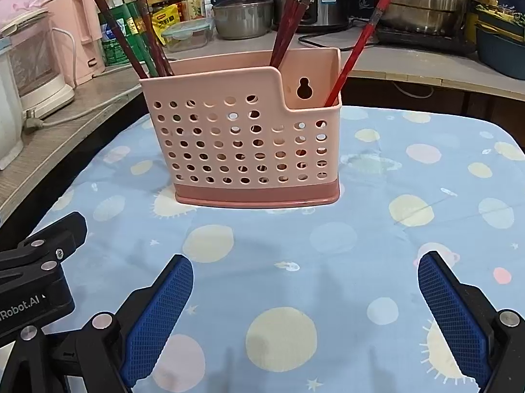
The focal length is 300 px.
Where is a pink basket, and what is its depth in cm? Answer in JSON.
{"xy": [244, 137], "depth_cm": 26.1}
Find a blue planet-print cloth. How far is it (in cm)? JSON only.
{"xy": [305, 360], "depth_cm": 18.3}
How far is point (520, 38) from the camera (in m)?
0.50
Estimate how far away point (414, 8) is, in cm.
63.3
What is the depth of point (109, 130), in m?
0.46
